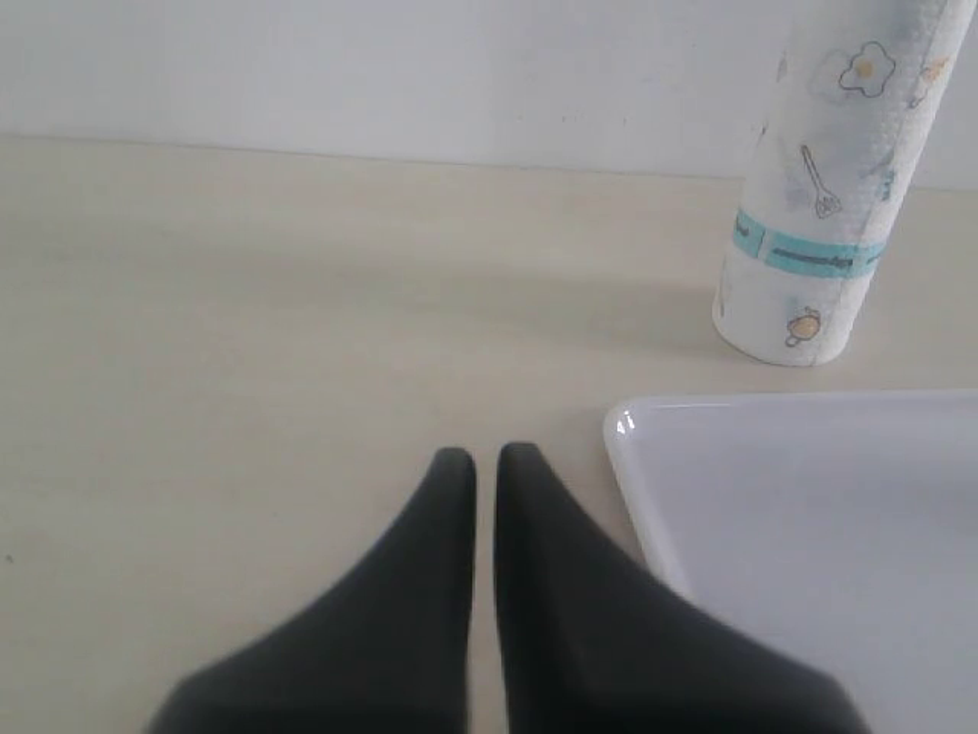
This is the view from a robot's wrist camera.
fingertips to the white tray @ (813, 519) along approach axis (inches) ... 7.2
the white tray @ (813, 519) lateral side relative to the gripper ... right
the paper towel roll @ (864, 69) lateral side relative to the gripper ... right
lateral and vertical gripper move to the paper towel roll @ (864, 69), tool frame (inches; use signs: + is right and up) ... [7.0, 2.5]
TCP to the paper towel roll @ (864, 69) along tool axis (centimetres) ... 27.9
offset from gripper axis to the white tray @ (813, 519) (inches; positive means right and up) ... [5.6, -4.8]
